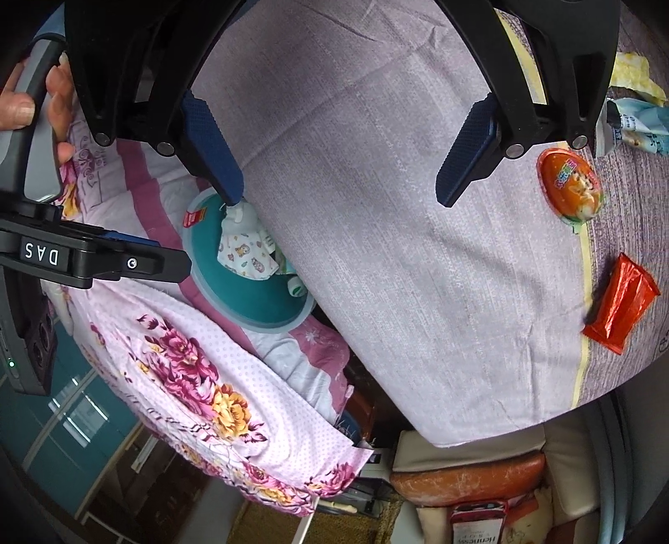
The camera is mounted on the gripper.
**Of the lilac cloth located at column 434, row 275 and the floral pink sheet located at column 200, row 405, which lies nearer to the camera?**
The lilac cloth sits closer.

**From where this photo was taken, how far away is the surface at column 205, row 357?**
The camera is 37.0 cm from the surface at column 205, row 357.

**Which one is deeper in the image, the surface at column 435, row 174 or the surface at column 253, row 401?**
The surface at column 253, row 401 is the farther one.

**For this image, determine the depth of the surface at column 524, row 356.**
Estimated at 21.1 cm.

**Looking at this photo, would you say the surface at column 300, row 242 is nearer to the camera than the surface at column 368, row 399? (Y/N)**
Y

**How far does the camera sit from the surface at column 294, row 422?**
The surface at column 294, row 422 sits about 46.6 cm away.

